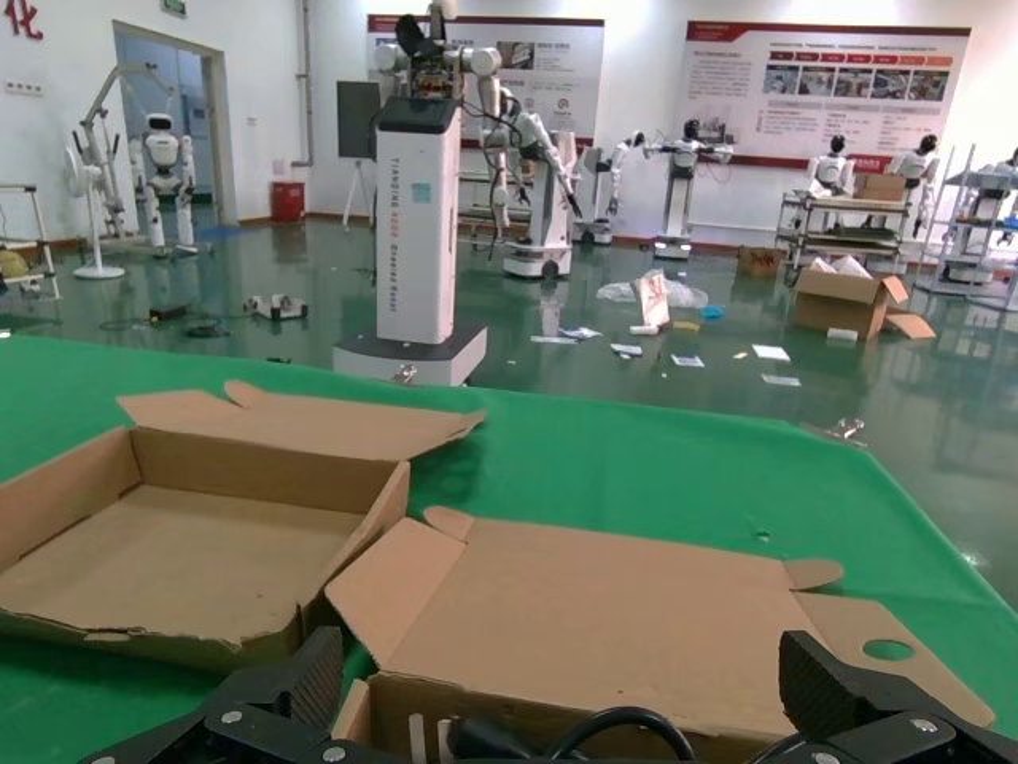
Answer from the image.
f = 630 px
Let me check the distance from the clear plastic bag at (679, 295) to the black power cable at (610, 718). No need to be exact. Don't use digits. Four thousand eight hundred eighty-six millimetres
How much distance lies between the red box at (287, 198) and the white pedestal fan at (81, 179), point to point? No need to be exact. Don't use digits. Two thousand two hundred twenty-one millimetres
